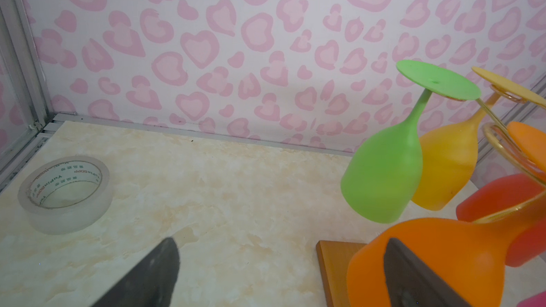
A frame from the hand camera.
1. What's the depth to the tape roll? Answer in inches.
Somewhere near 15 inches.
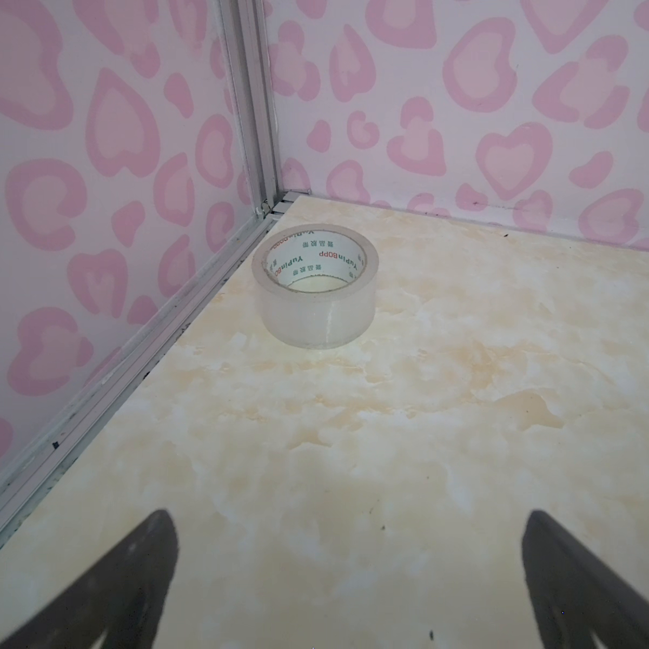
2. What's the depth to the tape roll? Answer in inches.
Somewhere near 13 inches.
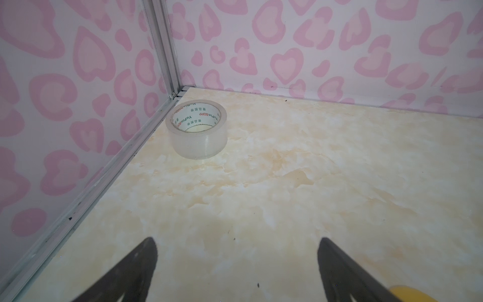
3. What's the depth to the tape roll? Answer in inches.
Somewhere near 13 inches.
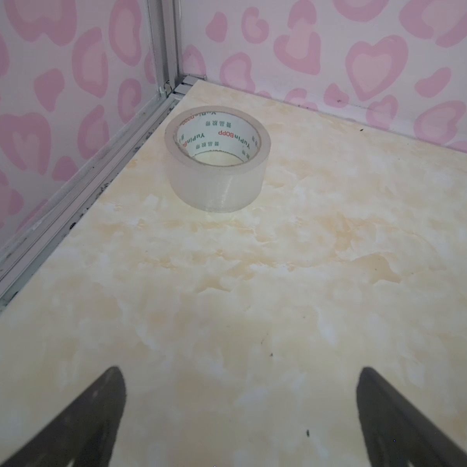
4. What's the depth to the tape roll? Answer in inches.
Somewhere near 12 inches.
